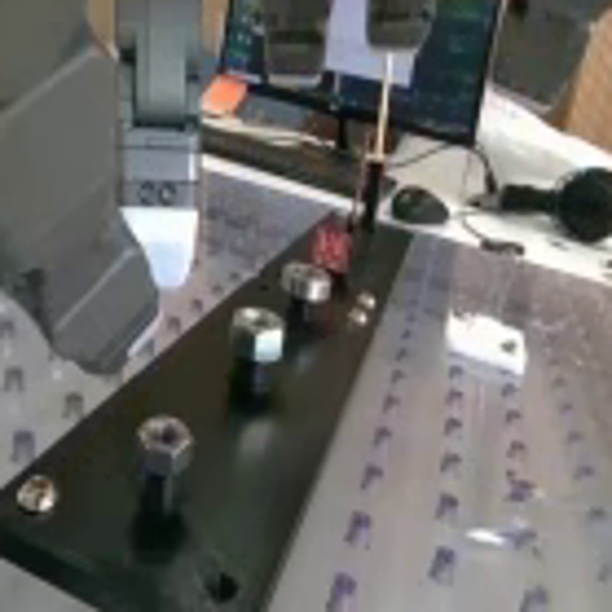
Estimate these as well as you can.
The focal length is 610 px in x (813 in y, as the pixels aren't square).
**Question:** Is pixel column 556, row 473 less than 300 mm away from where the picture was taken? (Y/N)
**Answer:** Y

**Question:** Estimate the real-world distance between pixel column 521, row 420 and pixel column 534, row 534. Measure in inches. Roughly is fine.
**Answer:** 3 in

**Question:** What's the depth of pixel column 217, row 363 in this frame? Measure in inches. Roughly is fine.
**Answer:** 9 in

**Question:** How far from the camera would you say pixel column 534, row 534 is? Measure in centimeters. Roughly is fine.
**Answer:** 19 cm

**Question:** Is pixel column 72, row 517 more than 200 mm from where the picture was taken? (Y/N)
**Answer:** N

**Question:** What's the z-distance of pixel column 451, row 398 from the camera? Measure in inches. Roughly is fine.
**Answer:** 10 in

